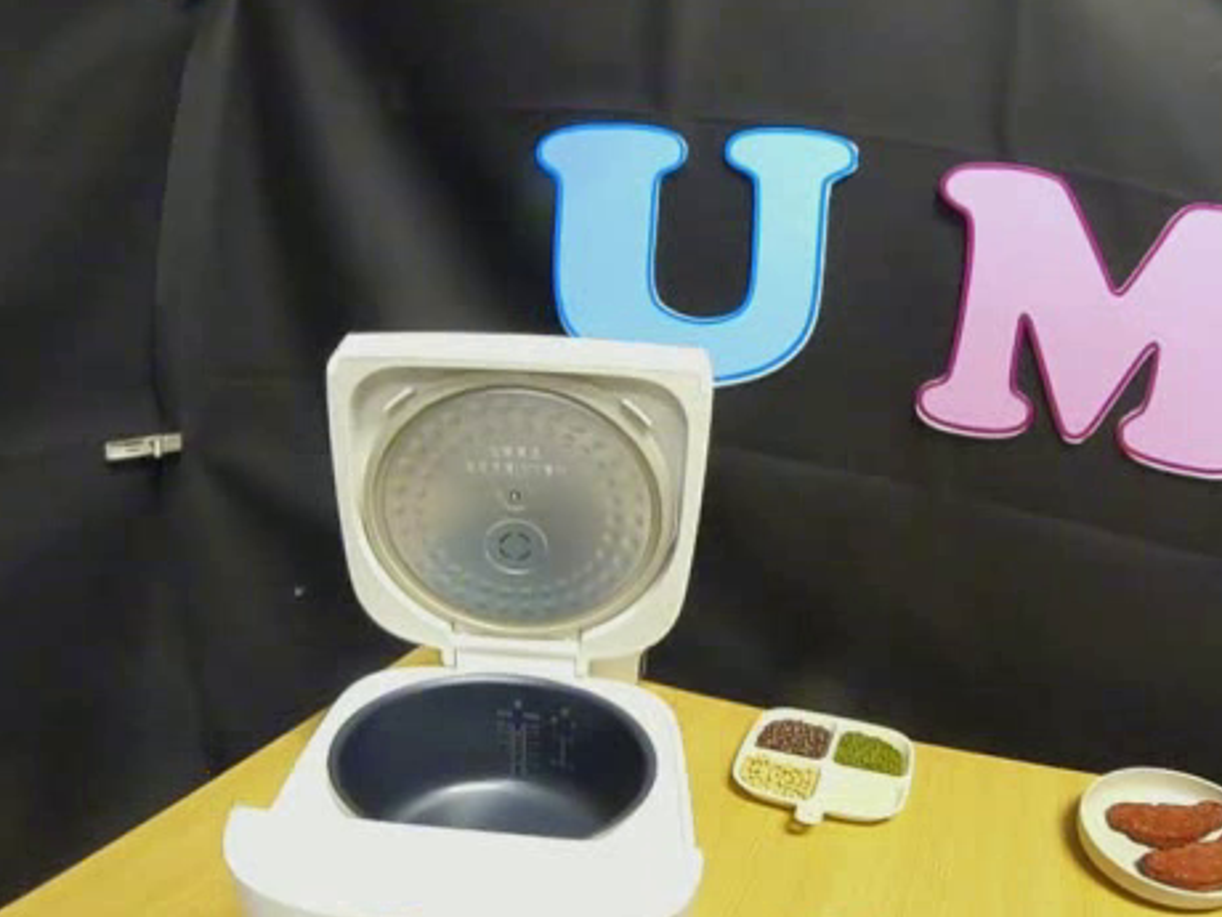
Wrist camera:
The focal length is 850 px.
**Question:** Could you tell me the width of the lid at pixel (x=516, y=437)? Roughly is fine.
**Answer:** 0.23 m wide.

